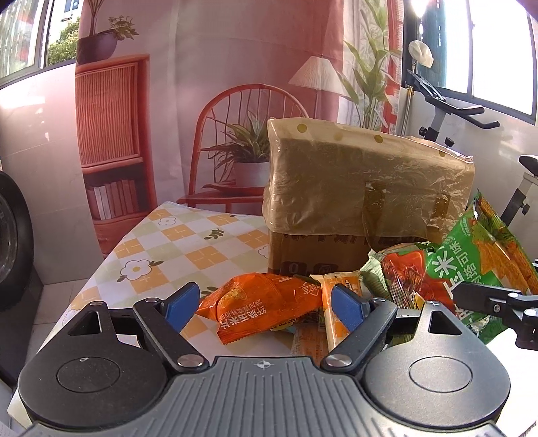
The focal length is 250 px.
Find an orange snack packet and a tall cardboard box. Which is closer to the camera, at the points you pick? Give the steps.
Orange snack packet: at (251, 304), depth ≈ 24.0 cm
Tall cardboard box: at (346, 190), depth ≈ 28.6 cm
Compare the depths: 24.0 < 28.6
Closer to the camera: orange snack packet
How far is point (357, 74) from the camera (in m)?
0.788
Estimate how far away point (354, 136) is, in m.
0.257
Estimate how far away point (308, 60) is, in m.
0.686
